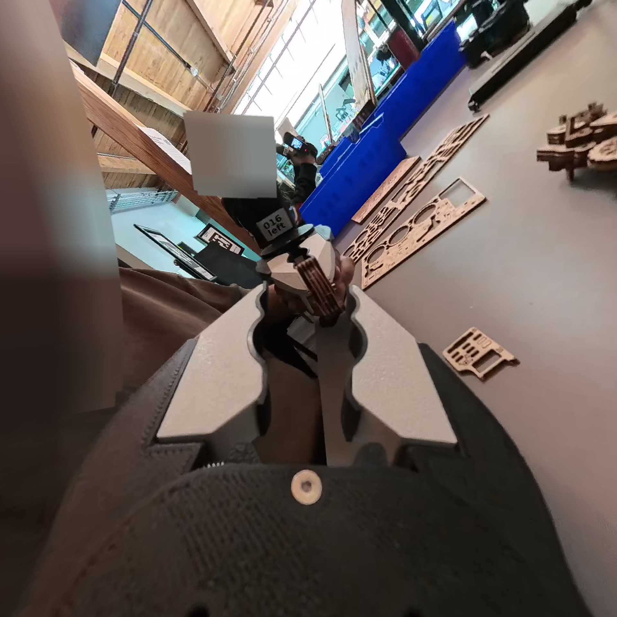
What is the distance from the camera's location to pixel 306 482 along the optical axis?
2.05 inches

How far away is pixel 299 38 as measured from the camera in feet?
15.924

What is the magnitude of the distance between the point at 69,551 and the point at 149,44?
520.5 cm

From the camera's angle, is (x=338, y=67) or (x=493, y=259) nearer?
(x=493, y=259)

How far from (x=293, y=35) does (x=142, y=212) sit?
170.61 inches

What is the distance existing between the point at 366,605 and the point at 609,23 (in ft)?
1.759

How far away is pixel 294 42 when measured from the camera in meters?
4.891

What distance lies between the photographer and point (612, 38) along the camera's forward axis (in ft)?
0.852

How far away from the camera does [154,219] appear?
4.605 meters

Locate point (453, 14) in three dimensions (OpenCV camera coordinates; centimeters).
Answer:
(119.7, -242.2, 213.5)

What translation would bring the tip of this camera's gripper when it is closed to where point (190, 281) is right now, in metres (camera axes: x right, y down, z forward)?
(-0.201, -0.032, 0.287)

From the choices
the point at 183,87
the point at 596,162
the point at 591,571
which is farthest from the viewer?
the point at 183,87

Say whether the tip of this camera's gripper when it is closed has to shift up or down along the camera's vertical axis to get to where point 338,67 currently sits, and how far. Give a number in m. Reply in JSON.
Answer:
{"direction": "up", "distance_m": 4.424}

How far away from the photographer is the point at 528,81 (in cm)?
34.8

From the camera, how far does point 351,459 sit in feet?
0.647

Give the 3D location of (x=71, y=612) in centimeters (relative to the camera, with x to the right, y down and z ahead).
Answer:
(-3.3, 4.3, 3.7)

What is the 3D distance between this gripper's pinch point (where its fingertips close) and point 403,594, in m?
0.128

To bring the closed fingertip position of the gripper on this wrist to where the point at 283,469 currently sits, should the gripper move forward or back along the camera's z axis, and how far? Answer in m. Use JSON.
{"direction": "back", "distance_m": 0.099}

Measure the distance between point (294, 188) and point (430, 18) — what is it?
459.0 centimetres

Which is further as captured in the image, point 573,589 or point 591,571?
point 591,571

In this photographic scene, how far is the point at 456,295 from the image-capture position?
21.5cm

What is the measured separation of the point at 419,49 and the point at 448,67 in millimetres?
672

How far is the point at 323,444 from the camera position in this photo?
254mm

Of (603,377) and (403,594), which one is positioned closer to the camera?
(403,594)

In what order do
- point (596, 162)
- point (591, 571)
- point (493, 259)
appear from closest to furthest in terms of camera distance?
point (591, 571), point (596, 162), point (493, 259)

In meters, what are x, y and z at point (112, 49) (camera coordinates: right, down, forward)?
(-2.206, -2.915, 2.911)

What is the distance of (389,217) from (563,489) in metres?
0.415
